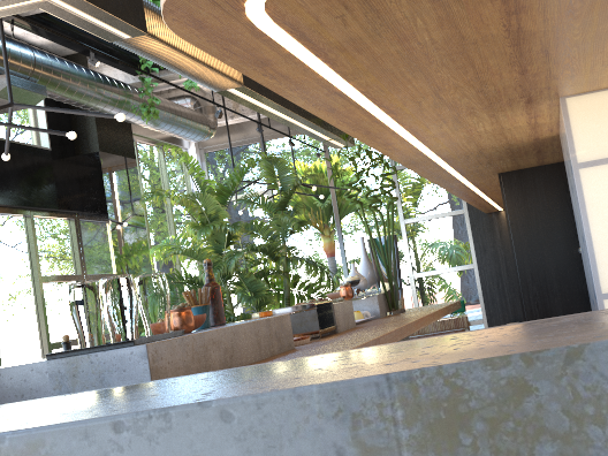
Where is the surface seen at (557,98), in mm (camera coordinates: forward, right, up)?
(5013, 1268, 647)

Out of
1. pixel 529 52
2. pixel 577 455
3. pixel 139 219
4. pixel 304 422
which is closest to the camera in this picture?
pixel 577 455

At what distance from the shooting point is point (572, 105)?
16.3 ft

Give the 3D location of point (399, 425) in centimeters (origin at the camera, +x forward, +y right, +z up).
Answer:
(63, 6, -12)

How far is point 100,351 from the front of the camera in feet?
9.75

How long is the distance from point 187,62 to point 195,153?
451 inches

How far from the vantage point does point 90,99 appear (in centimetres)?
1029

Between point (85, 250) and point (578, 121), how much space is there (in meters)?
7.84

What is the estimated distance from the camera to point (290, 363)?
0.90m

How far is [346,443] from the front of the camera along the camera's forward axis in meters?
0.63

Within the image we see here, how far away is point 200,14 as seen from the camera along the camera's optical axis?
105 inches

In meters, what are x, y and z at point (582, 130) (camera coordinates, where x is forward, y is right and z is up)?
(4.96, 1.38, 0.48)

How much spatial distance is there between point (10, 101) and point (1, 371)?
14.2 feet

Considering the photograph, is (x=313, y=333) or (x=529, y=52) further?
(x=313, y=333)

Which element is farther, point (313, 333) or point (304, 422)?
point (313, 333)

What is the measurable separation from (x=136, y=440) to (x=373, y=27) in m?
2.53

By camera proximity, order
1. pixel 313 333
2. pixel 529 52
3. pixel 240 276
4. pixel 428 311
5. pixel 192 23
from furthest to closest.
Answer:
pixel 240 276
pixel 428 311
pixel 313 333
pixel 529 52
pixel 192 23

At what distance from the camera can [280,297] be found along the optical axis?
40.9 feet

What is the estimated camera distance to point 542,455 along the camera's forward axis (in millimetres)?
606

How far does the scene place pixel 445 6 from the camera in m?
2.95

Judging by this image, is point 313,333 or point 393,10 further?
point 313,333

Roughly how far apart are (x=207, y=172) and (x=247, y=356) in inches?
483

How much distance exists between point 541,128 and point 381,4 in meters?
3.47
